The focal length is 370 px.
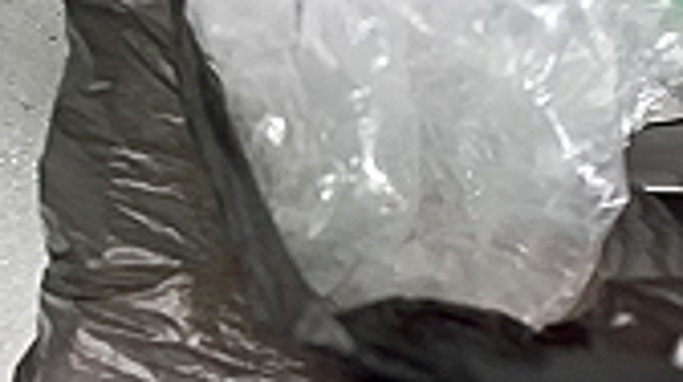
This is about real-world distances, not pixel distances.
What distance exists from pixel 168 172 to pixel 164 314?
56mm

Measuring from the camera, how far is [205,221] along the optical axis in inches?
5.81

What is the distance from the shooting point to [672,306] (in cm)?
12.2

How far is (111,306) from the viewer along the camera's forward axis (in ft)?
0.454

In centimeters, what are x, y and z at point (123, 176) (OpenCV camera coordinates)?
(-8.7, -0.6, 14.7)

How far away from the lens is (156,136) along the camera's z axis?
0.498 ft

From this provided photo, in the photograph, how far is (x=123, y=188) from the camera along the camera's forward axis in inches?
5.75

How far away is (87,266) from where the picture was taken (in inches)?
5.57

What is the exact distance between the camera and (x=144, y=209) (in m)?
0.146

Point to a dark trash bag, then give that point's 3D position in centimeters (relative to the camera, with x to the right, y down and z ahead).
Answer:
[128, 193], at (-8.5, 0.1, 14.6)

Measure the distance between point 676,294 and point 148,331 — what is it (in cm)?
18.9

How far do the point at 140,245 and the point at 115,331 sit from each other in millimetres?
32

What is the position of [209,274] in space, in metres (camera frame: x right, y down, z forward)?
(-0.052, 0.033, 0.145)

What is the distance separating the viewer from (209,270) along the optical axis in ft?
0.477

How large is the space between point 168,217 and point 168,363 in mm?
54
